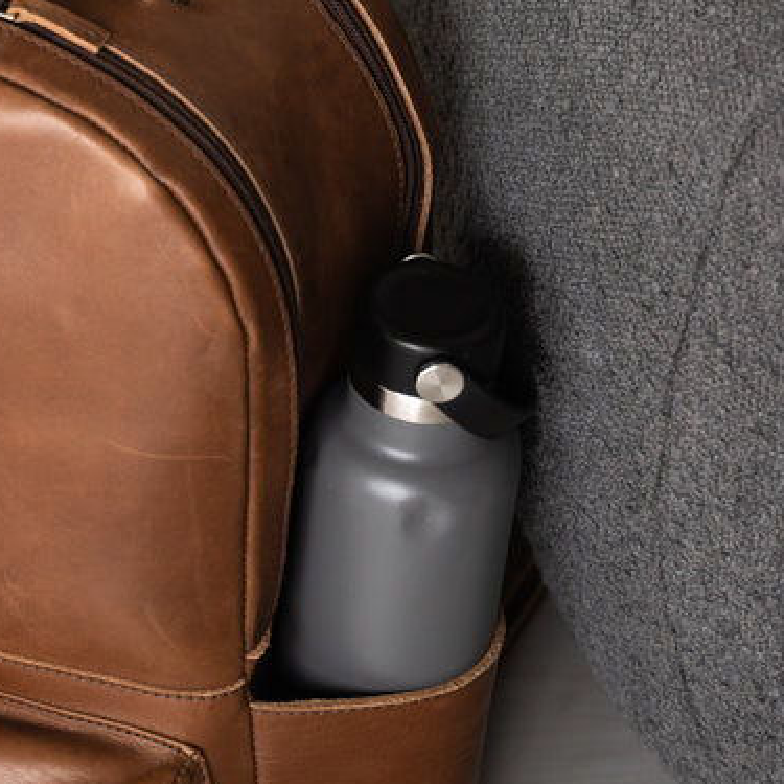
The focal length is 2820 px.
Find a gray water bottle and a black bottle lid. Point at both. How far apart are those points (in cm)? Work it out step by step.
Gray water bottle: at (404, 498), depth ≈ 94.4 cm
Black bottle lid: at (435, 343), depth ≈ 91.8 cm
Difference in the image plane ≈ 5.2 cm
Depth difference = 94.4 - 91.8 = 2.6 cm
Straight-line distance = √(difference in the image plane² + depth difference²) = √(5.2² + 2.6²) = 5.8 cm
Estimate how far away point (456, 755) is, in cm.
101.3
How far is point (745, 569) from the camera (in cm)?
94.7
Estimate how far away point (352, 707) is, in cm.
98.1
